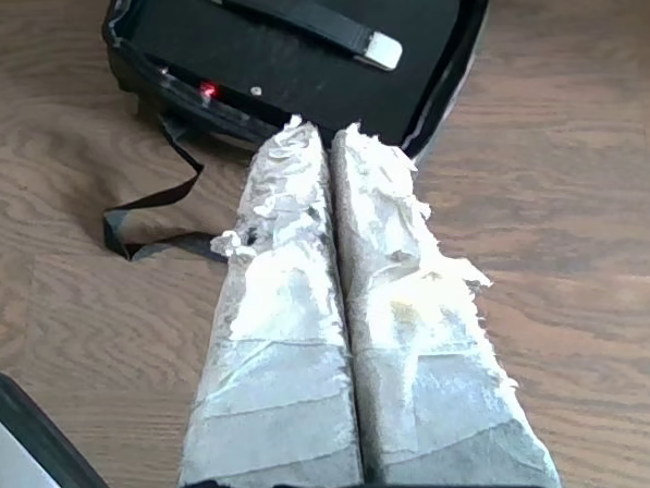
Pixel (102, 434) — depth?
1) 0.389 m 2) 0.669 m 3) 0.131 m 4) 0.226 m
2
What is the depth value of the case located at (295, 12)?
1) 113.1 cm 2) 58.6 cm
2
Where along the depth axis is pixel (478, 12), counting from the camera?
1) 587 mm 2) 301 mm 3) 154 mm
1
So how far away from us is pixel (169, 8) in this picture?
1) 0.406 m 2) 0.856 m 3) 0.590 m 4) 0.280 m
3
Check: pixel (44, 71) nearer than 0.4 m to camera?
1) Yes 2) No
2
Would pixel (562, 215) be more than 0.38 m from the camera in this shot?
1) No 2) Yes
2
